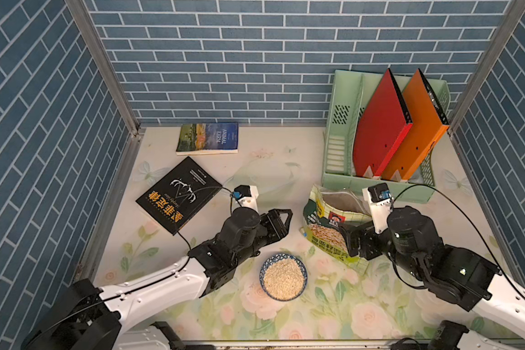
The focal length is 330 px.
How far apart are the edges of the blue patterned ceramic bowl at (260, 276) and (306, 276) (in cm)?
11.7
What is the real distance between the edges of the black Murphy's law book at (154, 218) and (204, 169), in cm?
20.4
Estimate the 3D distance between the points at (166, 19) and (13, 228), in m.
0.637
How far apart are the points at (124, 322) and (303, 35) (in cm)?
83.8
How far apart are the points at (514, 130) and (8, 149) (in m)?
1.252
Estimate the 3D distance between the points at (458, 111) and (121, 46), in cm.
114.8
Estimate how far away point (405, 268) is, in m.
0.584
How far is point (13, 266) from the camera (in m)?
0.703
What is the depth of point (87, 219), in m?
0.983
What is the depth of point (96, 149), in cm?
102.6
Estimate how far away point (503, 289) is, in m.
0.490
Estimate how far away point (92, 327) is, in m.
0.416
